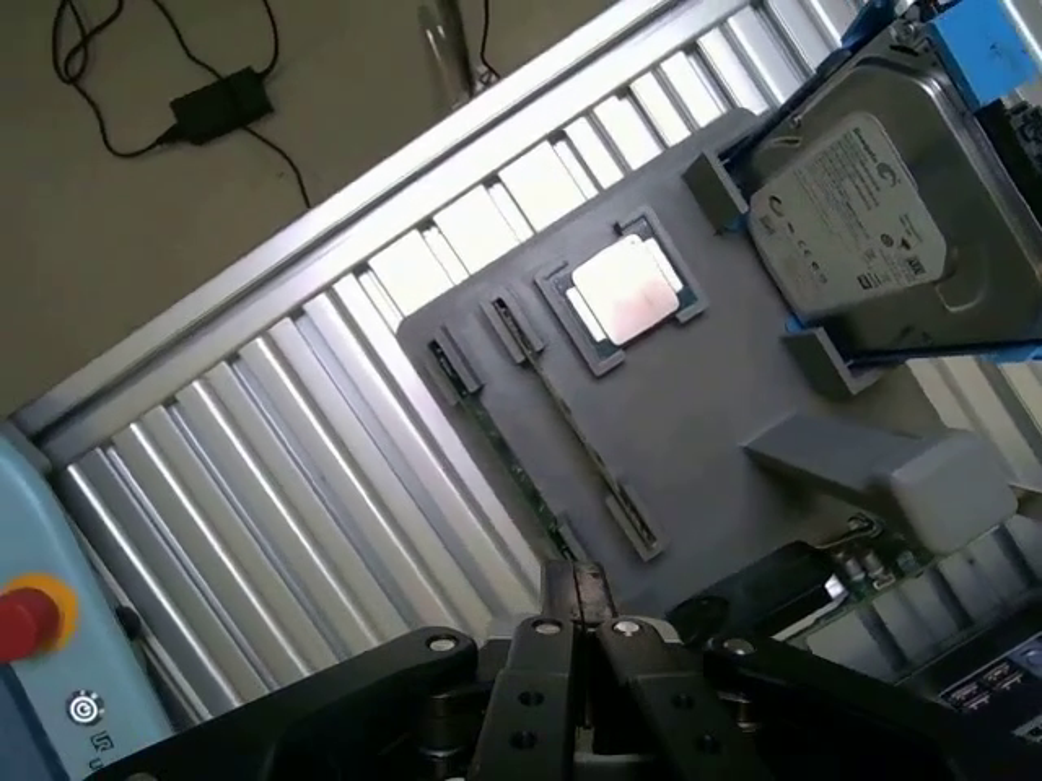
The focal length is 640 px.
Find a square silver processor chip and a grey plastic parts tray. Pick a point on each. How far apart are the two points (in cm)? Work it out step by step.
Square silver processor chip: at (627, 285), depth ≈ 30.2 cm
Grey plastic parts tray: at (606, 423), depth ≈ 31.8 cm
Difference across the image ≈ 6.6 cm
Depth difference = 31.8 - 30.2 = 1.6 cm
Total distance = √(difference across the image² + depth difference²) = √(6.6² + 1.6²) = 6.8 cm
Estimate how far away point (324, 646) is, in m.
0.331
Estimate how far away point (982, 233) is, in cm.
18.0
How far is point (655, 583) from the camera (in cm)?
32.0
